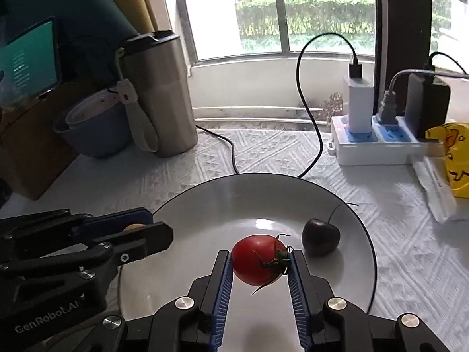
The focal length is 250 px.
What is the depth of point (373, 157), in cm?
24.4
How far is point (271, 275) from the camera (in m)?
0.12
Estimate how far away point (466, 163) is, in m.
0.16
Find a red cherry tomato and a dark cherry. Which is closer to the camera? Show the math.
Red cherry tomato: at (258, 259), depth ≈ 11.5 cm
Dark cherry: at (320, 236), depth ≈ 16.3 cm
Compare the depths: 11.5 < 16.3
Answer: red cherry tomato
